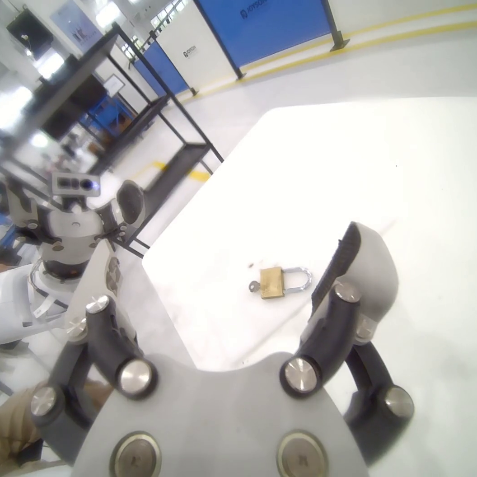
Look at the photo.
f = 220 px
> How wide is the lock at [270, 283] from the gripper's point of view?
Around 4.4 cm, I'd say.
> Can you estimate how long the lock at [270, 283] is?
9.7 cm, roughly.
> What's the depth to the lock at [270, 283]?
Maybe 32.2 cm.
